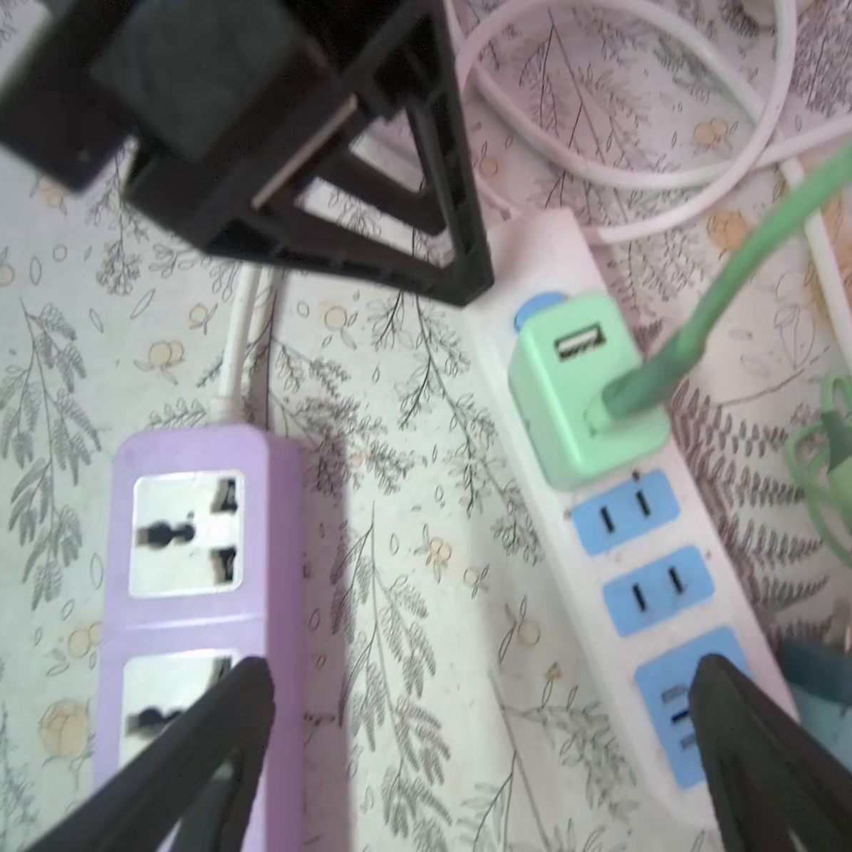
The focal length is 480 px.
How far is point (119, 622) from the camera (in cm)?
14.2
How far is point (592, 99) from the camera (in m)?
0.214
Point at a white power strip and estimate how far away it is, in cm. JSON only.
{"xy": [553, 258], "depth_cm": 17.4}
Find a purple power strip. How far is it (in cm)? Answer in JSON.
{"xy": [191, 590], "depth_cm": 14.4}
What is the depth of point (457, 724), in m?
0.168
